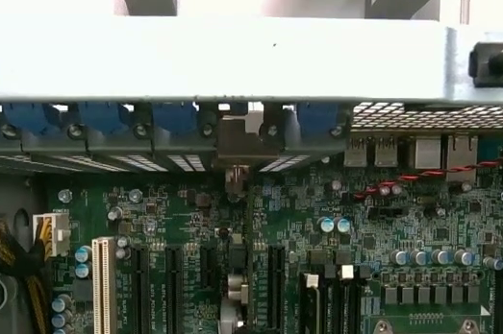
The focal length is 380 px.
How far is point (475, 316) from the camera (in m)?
0.237
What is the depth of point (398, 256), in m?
0.230
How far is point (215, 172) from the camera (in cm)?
22.3
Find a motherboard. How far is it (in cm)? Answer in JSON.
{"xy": [375, 284], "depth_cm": 23.3}
